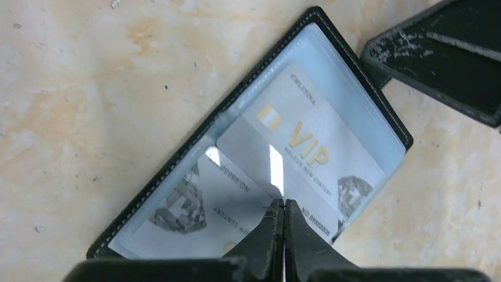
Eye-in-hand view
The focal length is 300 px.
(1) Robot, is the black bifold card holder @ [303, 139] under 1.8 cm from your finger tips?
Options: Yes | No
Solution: No
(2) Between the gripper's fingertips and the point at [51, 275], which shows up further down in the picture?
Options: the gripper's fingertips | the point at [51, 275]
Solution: the point at [51, 275]
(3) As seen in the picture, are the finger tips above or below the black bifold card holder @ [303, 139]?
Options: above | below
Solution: below
